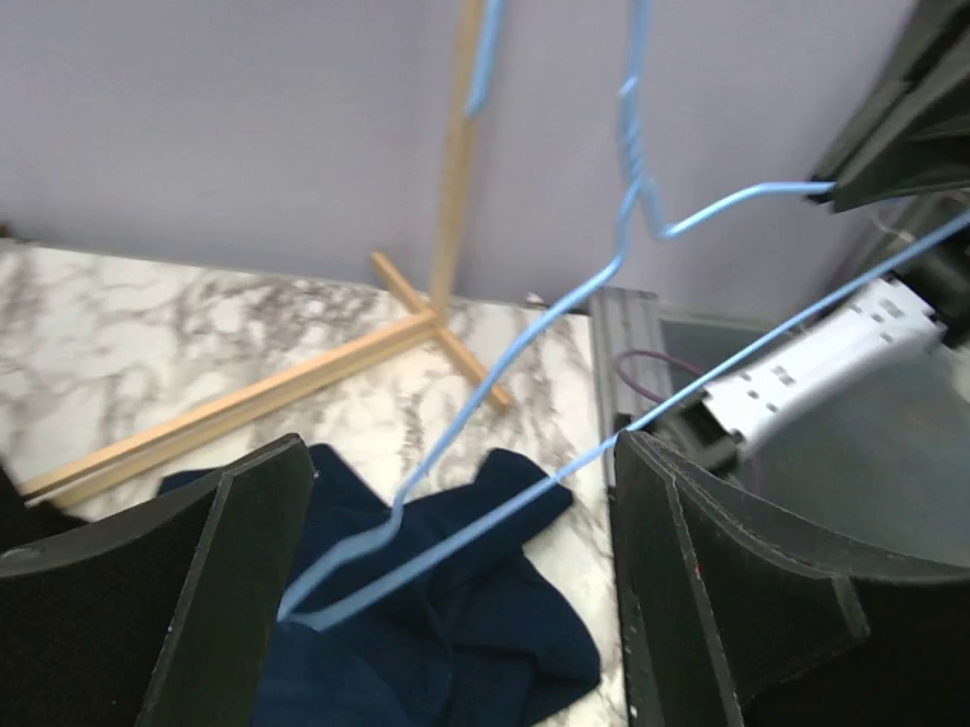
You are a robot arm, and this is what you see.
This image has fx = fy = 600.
Straight-line range from the fingertips to the navy cloth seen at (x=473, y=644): thirty-six centimetres.
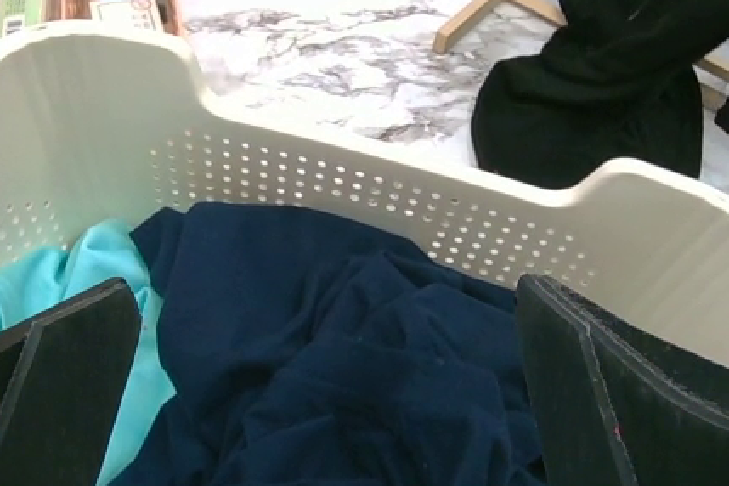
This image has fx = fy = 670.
Straight-line range from the fingertips to the navy cloth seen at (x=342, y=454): fourteen centimetres.
